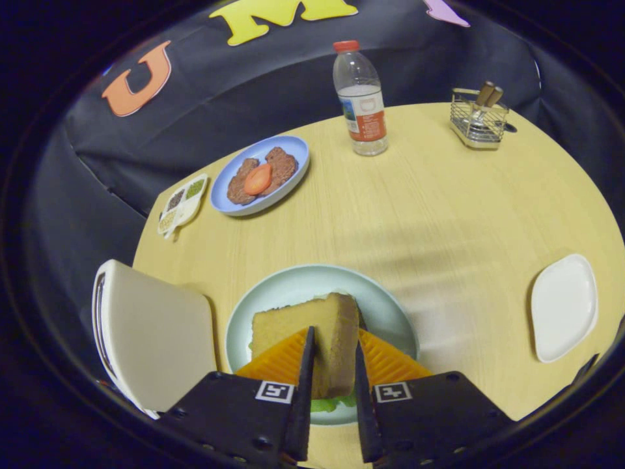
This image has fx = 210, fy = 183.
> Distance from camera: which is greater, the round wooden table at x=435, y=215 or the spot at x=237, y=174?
spot at x=237, y=174
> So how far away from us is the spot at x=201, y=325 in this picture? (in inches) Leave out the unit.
8.2
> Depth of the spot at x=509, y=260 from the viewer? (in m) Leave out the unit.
0.158
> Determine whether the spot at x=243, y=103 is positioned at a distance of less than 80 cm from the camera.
Yes.
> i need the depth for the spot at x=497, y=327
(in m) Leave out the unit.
0.127
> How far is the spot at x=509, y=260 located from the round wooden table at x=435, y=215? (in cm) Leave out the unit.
11.9
